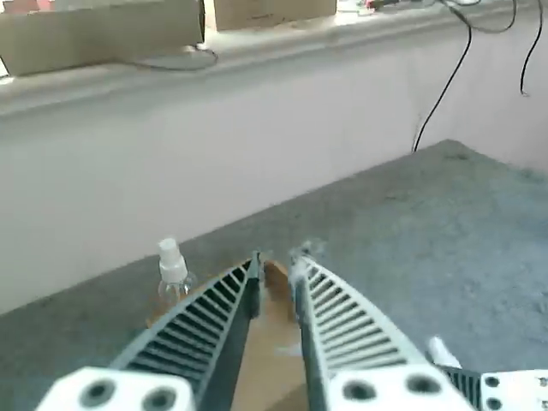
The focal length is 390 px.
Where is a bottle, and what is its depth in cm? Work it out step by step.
Location: (175, 282)
Edge pixels: (160, 273), (192, 274)
Apparent size = √((192 − 160)² + (274 − 273)²) = 32 px
Actual size ≈ 3.0 cm
Depth = focal length × actual size ÷ apparent size = 390 × 3.0 ÷ 32 = 36.6 cm
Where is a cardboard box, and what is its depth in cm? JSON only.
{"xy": [225, 14], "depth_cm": 49.9}
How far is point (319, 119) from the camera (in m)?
0.611
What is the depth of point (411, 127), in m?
0.738
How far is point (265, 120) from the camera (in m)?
0.557
